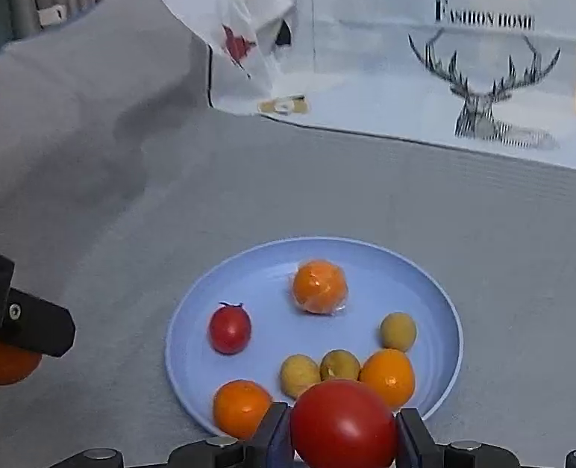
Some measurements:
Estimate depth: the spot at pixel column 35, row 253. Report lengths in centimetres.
That's 41.5 cm.
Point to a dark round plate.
I can't answer that: there isn't a dark round plate in the photo.
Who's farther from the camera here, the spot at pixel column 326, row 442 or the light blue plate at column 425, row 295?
the light blue plate at column 425, row 295
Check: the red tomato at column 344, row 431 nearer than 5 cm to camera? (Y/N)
N
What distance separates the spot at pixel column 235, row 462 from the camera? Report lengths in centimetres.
Its depth is about 9.6 cm.
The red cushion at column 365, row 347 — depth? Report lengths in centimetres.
I can't find the red cushion in this picture.
